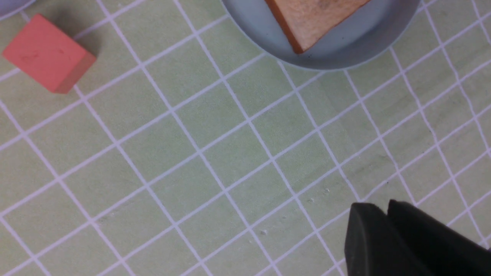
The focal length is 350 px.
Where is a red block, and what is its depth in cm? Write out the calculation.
Position in the image: (46, 53)
Edges: (32, 78), (66, 34)
Span in the image = √((66 - 32)² + (78 - 34)²) = 56 px
Real span ≈ 3.5 cm
Distance from the camera = focal length × real span / span in the image = 350 × 3.5 / 56 = 21.9 cm
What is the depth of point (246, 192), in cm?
29.2
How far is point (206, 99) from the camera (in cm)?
27.7
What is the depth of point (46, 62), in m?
0.218
